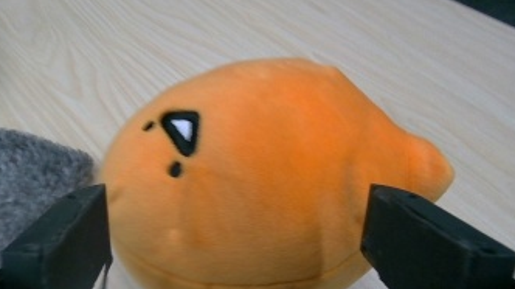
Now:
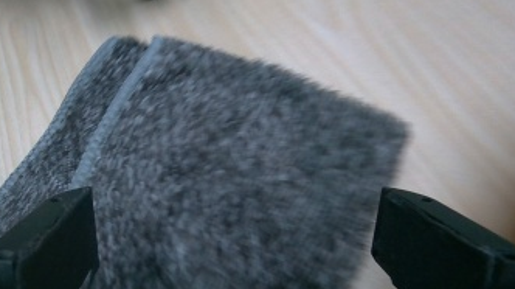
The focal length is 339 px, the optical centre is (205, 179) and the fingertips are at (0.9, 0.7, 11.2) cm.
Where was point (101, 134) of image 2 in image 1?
out of view
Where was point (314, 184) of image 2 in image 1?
[29, 200]
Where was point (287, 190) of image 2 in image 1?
[10, 207]
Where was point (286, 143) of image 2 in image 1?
[14, 178]
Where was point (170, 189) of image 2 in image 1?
out of view
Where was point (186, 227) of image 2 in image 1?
out of view
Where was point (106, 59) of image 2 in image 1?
out of view
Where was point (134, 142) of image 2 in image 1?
out of view
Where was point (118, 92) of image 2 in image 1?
out of view
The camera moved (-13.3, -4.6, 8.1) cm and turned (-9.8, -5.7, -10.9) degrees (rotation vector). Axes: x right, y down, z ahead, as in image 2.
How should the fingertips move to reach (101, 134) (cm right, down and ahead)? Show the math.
Same point in image 1: out of view, so can't triangulate
Depth ≈ 14.8 cm
Right of the camera = (x - centre x) · depth / focal length = (101 - 205) · 14.8 / 339 = -4.5 cm
Down from the camera = (y - centre y) · depth / focal length = (134 - 179) · 14.8 / 339 = -2.0 cm
Offset = (right, down, depth) - fingertips = (-4.5, -2.0, 14.8) - (0.9, 0.7, 11.2) = (-5.4, -2.7, 3.6) cm
Would closing now pinch that exact spot? no
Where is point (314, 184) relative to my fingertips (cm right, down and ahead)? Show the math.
Same point in image 1: (29, 200)
Lens distortion: small
With the camera's turn undone = (29, 200) rotated by (9.8, 5.7, 10.9) degrees = (73, 113)
Disparity in x = 73 - 314 = -241 px
Pixels from centre = 73 - 205 = -132 px
Depth = (focal length · move right - pixels from centre · move ahead) / disparity = (339 · (-13.3) - (-132) · 8.1) / (-241) = (-4508.7 - (-1069.2)) / (-241) = -3439.5 / (-241) = 14.3 cm
Right of the camera = (x - centre x) · depth / focal length = (314 - 205) · 14.3 / 339 = 4.6 cm
Down from the camera = (y - centre y) · depth / focal length = (184 - 179) · 14.3 / 339 = 0.2 cm
Offset = (right, down, depth) - fingertips = (4.6, 0.2, 14.3) - (0.9, 0.7, 11.2) = (3.7, -0.5, 3.1) cm
Would closing now pinch that exact spot? no
